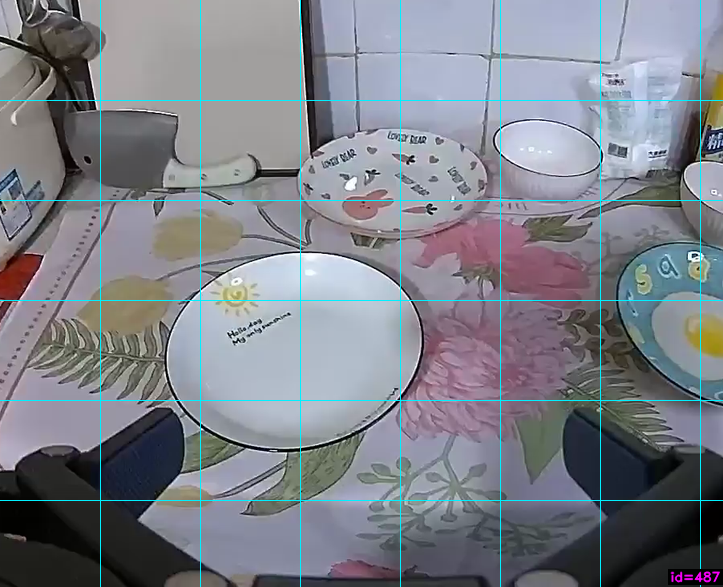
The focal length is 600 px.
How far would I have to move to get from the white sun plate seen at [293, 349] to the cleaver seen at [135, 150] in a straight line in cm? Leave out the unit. 34.8
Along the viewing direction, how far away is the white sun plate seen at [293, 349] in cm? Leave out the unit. 49.2
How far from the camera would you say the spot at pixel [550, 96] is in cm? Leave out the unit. 64.8
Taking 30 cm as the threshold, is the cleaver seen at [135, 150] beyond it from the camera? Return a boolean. True
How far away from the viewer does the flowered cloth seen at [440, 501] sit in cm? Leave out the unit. 39.3
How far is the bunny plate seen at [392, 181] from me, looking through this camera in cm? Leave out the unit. 66.0
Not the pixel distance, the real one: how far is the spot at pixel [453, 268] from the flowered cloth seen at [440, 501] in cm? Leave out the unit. 23.8
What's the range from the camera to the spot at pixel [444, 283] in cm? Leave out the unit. 54.5
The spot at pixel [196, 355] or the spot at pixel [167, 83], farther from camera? spot at pixel [167, 83]
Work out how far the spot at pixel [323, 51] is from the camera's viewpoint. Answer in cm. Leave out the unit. 63.8
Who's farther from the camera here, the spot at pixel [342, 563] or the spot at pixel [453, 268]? spot at pixel [453, 268]
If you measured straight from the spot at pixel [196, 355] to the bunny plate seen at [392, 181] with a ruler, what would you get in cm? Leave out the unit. 30.6
